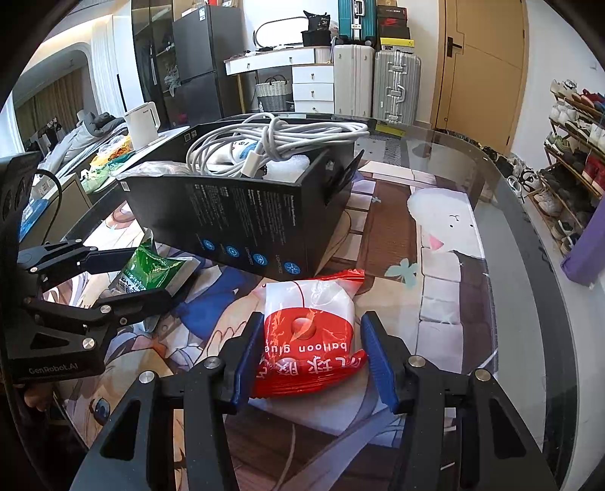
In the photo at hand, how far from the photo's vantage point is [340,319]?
0.107 metres

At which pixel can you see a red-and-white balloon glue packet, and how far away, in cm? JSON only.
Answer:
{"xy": [308, 302], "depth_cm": 11.4}

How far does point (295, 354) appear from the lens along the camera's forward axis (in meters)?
0.095

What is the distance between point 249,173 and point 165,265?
8.8cm

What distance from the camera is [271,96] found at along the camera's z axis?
1.674 meters

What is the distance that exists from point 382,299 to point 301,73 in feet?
6.597

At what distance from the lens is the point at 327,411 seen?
0.098 meters

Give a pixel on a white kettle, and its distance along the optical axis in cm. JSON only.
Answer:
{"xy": [141, 125], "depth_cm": 73.0}

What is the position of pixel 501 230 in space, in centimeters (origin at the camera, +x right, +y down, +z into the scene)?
(20.5, -3.4, 19.1)

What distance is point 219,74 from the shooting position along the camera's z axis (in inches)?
58.74

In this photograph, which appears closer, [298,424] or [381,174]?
[298,424]

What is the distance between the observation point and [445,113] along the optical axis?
5.386 ft

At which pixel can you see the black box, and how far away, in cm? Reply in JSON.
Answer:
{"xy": [246, 211], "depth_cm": 11.3}

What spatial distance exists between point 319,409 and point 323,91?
201.2 cm

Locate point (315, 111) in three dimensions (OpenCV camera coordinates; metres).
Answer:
(0.010, -1.269, 1.669)

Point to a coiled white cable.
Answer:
(272, 139)

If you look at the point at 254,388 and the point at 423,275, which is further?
the point at 423,275

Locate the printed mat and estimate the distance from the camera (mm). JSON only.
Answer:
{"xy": [446, 264], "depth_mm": 159}

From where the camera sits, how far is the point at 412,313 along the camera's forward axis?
0.134m

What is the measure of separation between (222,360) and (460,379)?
9.0 centimetres

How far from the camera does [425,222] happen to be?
192 mm
